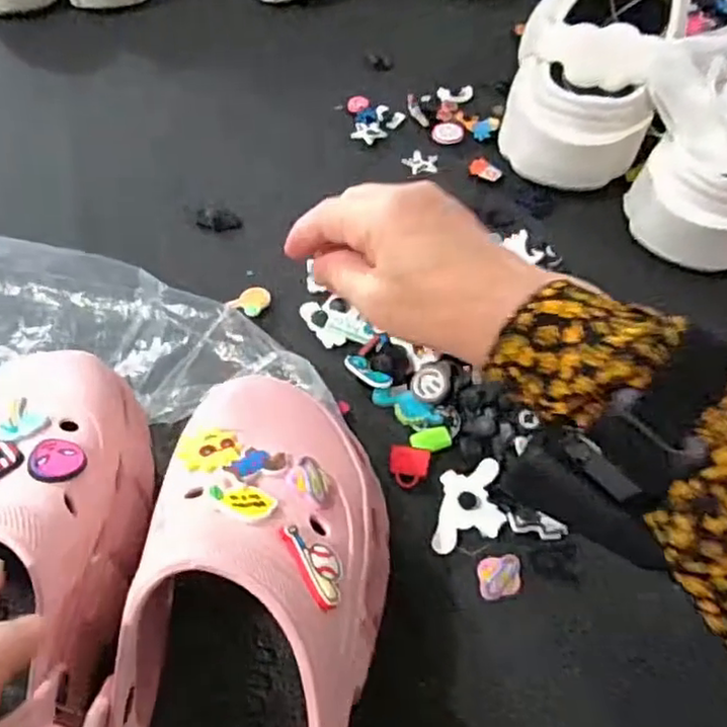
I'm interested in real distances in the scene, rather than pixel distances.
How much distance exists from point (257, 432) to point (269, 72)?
451 millimetres

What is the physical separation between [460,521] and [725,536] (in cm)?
14.0

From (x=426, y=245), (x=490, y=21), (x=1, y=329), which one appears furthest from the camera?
(x=490, y=21)

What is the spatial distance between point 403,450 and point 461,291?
135mm

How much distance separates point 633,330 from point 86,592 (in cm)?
24.4

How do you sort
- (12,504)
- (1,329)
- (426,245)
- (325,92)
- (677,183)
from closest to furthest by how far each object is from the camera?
(12,504) → (426,245) → (1,329) → (677,183) → (325,92)

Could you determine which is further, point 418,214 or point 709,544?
point 418,214

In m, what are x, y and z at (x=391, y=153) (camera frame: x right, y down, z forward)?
(0.020, -0.175, 0.578)

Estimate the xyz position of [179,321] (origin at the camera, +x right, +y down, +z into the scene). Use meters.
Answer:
(-0.119, -0.027, 0.417)

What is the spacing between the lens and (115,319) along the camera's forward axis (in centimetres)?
39.3

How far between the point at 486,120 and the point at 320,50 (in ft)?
0.592

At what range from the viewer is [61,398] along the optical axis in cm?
30.5

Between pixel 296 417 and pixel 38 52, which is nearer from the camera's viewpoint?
pixel 296 417

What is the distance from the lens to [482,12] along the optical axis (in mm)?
721

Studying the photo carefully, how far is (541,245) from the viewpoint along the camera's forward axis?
49.7cm

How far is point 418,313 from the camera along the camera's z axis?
0.299 m

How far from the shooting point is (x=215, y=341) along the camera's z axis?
416mm

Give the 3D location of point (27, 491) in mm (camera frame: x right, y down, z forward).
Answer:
(-139, 53, 255)

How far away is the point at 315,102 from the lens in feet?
2.012

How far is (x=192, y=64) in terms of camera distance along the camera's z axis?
63.8 centimetres

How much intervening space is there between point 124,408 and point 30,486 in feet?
0.259

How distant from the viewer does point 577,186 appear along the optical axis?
0.548m
